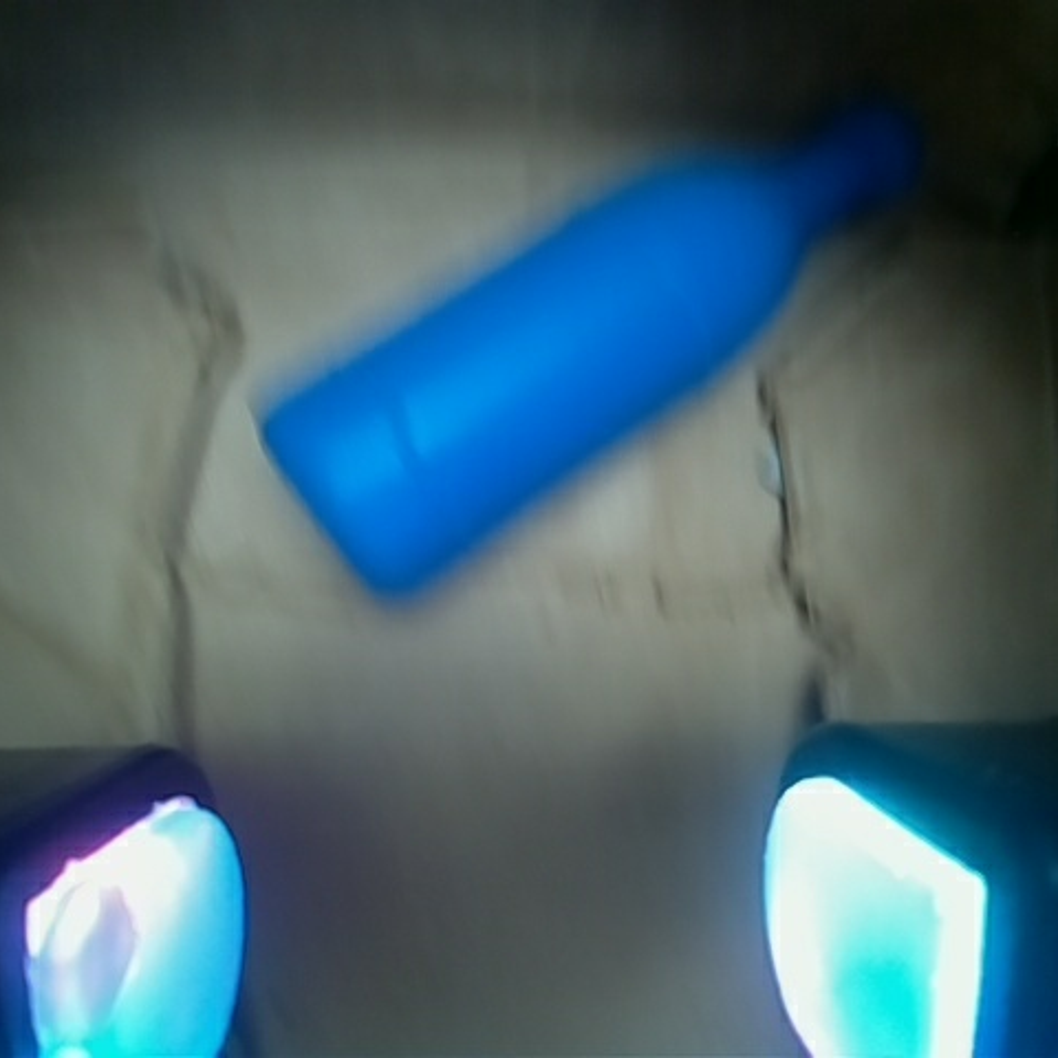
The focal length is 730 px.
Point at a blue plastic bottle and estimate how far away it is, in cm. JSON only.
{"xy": [424, 441], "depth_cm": 9.4}
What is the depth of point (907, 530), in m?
0.132
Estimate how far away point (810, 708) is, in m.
0.129
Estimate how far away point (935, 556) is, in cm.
13.2
